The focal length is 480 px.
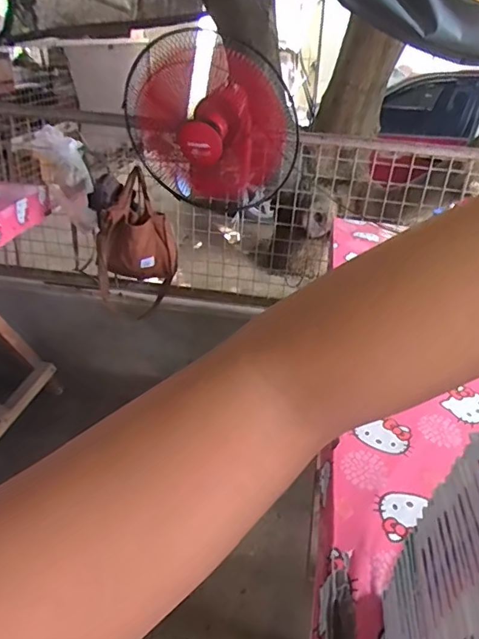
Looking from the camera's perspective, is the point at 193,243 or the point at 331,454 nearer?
the point at 331,454

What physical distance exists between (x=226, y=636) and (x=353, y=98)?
2.541 metres

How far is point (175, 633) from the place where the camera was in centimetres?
123.4

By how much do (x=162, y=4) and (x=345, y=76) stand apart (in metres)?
0.989

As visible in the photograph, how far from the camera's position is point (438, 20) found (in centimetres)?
139.0

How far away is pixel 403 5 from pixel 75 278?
1.369 metres

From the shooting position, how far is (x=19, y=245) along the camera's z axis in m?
1.934

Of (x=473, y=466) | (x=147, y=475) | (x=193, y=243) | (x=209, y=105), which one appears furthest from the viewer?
(x=193, y=243)

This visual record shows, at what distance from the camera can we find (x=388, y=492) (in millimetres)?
597

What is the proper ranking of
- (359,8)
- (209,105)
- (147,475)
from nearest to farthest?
(147,475) < (209,105) < (359,8)

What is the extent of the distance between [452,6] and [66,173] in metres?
1.250

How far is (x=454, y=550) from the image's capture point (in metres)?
0.344

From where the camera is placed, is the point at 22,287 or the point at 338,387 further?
the point at 22,287

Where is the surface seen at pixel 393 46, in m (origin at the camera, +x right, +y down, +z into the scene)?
(0.778, -1.374, 2.429)

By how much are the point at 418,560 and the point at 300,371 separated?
305 mm

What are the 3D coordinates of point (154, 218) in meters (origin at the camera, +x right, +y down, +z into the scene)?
(-0.273, -0.325, 1.559)

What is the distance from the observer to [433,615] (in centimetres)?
34.8

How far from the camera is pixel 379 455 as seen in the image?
65.6 centimetres

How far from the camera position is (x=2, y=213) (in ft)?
4.755

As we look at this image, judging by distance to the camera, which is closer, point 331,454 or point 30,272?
point 331,454

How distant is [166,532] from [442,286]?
5.24 inches

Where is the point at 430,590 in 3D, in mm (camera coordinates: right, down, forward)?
(148, 210, 365)

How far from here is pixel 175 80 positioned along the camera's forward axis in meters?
1.207
